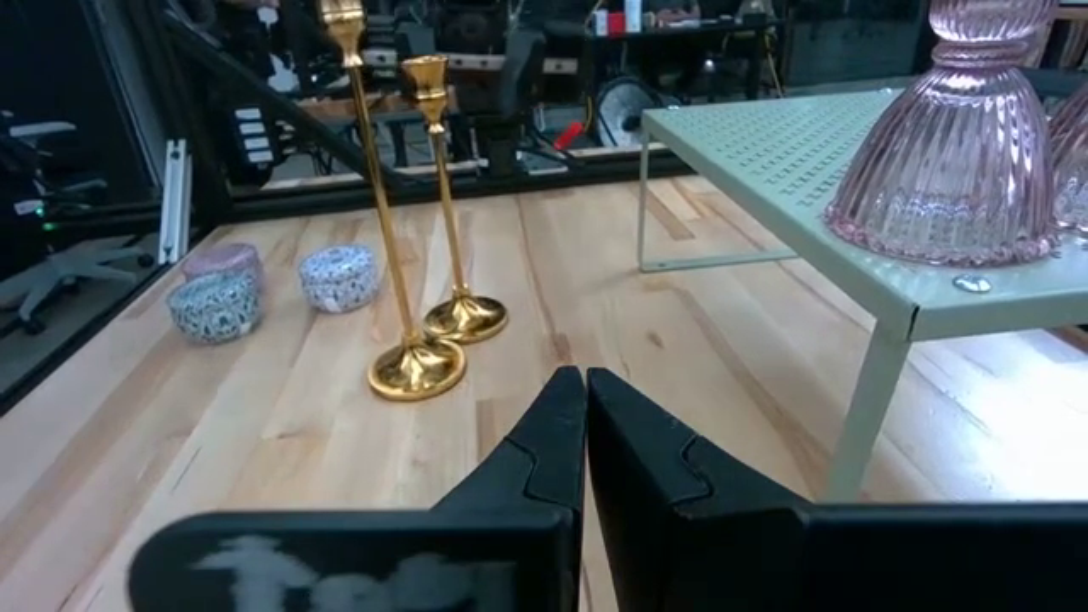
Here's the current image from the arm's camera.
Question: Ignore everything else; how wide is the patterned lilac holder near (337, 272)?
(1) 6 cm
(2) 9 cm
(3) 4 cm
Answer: (1)

